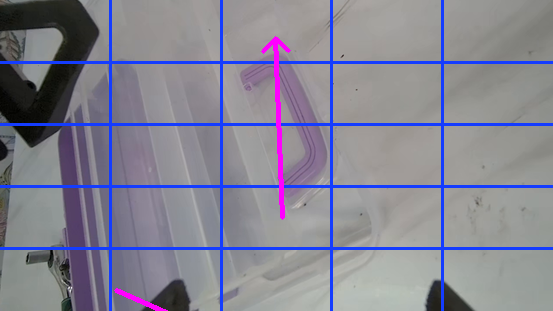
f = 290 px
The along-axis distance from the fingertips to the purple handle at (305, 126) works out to 18 cm.
